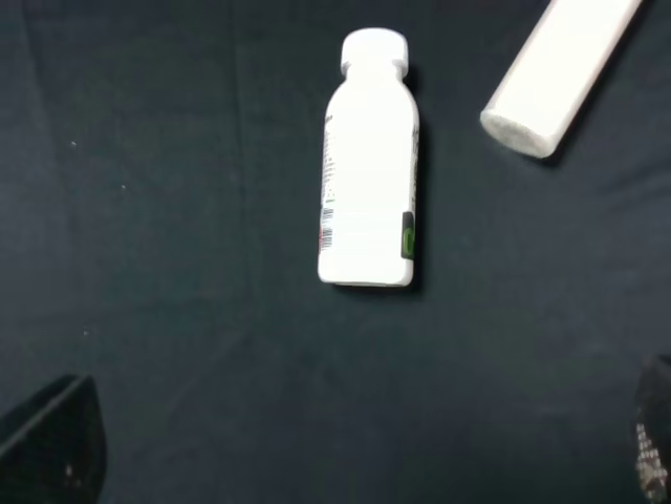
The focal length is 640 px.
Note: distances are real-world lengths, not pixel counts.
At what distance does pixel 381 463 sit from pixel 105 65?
0.31m

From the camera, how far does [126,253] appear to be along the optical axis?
40.3 centimetres

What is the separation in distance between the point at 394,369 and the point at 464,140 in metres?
0.15

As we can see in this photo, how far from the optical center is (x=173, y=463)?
15.39 inches

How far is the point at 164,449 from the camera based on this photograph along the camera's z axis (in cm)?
39.2

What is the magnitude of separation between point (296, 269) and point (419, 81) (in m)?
0.15

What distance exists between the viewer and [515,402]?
403mm

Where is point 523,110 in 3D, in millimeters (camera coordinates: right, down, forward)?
(113, -82, 383)

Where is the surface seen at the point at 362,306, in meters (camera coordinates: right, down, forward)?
(0.017, 0.037, 0.406)

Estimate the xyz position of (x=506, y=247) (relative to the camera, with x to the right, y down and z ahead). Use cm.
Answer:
(11.1, -0.1, 41.3)

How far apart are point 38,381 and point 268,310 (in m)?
0.14

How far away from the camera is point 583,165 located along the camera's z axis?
1.376ft

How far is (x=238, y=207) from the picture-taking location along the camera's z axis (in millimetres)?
409

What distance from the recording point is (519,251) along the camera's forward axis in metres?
0.41

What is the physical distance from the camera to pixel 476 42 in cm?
42.5

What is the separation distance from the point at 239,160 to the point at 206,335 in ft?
0.37

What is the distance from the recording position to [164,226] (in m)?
0.41

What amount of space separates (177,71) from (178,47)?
1.6cm
